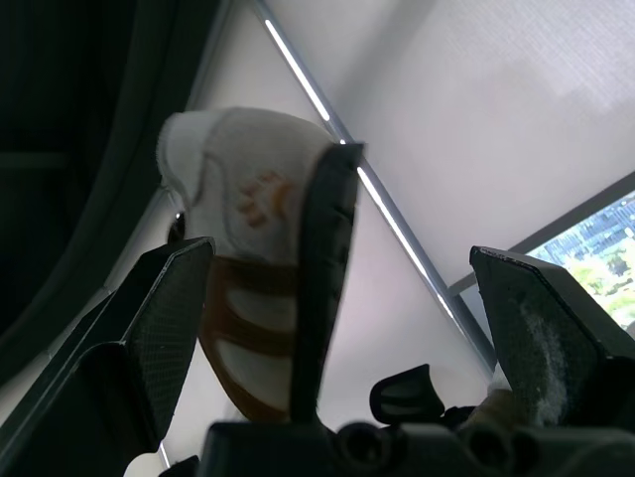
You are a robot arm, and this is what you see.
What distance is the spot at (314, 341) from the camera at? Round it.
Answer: Approximately 11 centimetres.
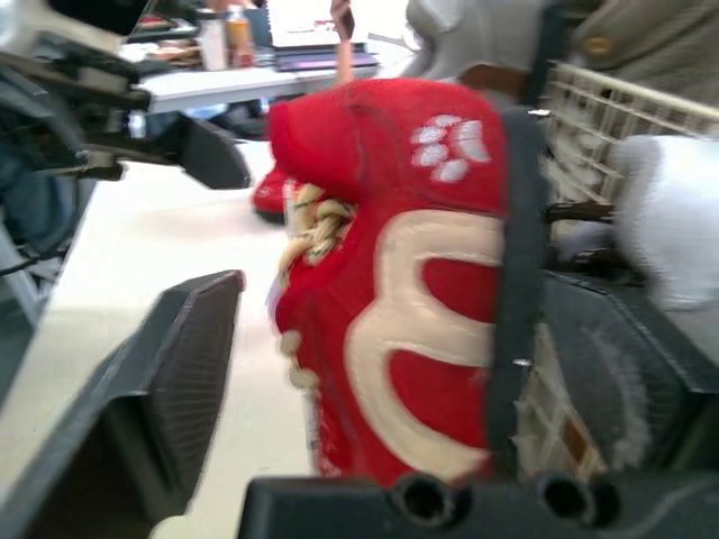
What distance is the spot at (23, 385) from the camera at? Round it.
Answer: Approximately 28 centimetres.
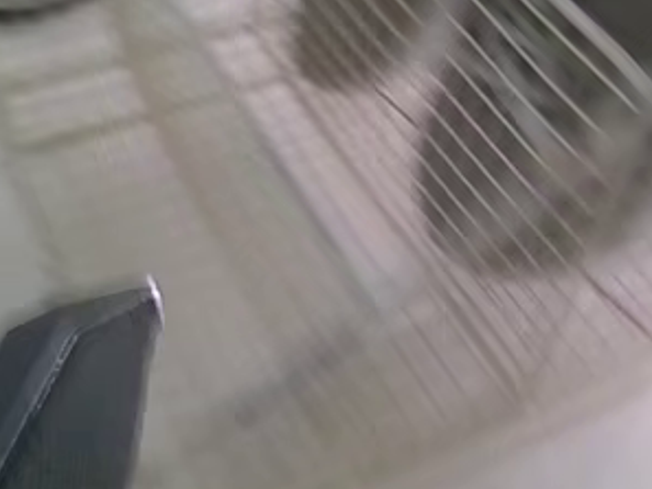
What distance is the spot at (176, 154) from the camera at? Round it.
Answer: Approximately 42 centimetres.
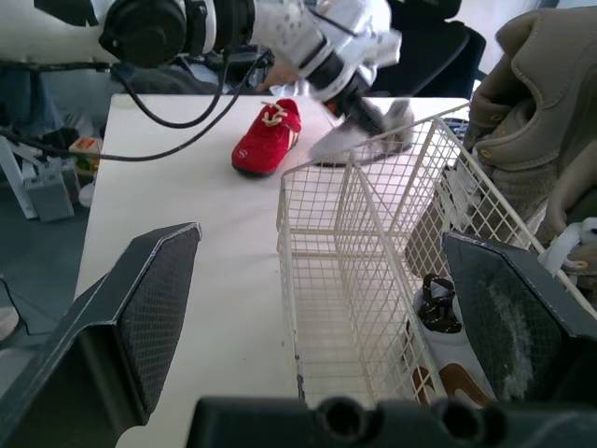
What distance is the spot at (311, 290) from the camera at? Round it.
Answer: Approximately 37 centimetres.
